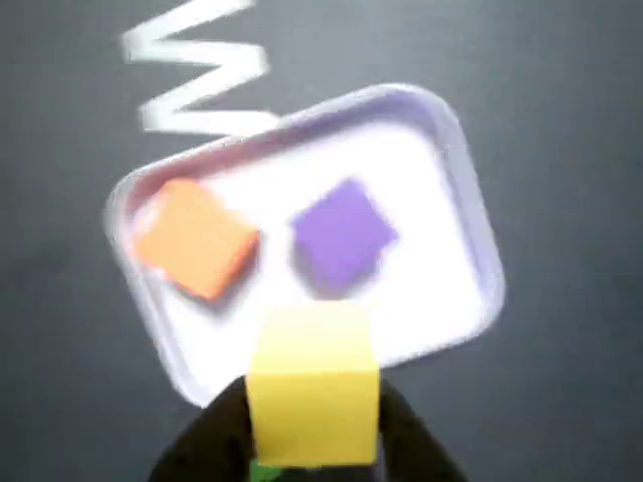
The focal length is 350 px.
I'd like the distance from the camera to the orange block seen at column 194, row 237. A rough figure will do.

Close to 5 inches.

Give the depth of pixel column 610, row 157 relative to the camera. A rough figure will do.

That's 6 inches.

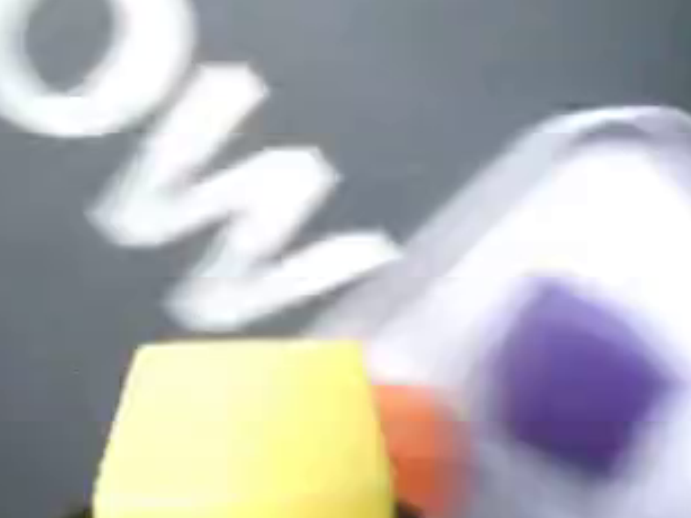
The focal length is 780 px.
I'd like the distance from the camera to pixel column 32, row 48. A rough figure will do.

Close to 7 inches.

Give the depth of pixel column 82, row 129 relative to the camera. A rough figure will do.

That's 7 inches.

